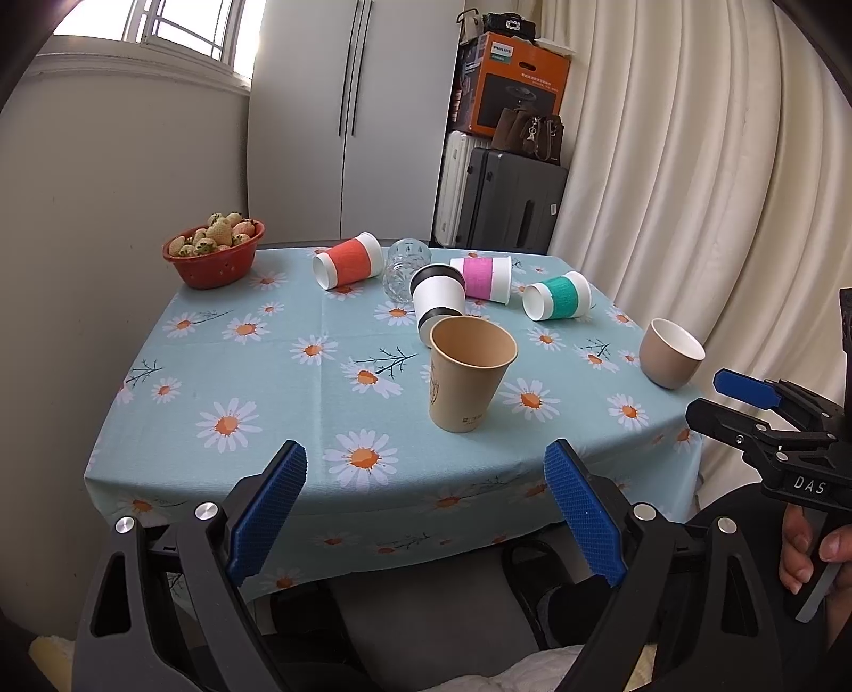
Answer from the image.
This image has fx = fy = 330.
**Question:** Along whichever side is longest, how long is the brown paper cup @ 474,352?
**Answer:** 3.9 inches

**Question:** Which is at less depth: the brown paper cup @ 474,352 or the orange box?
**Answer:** the brown paper cup

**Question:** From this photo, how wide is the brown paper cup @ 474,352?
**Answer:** 2.3 inches

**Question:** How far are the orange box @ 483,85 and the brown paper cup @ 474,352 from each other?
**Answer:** 55.3 inches

